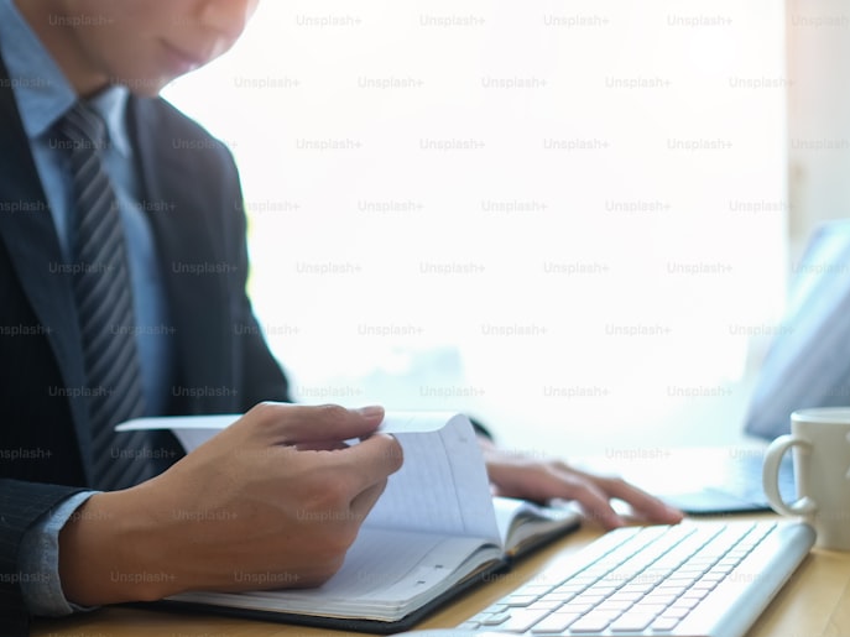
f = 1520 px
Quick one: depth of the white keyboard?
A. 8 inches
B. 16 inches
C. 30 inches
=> C
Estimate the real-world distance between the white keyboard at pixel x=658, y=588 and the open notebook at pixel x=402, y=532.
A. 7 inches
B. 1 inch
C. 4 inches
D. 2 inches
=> A
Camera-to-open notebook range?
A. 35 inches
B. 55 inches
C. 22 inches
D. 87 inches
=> A
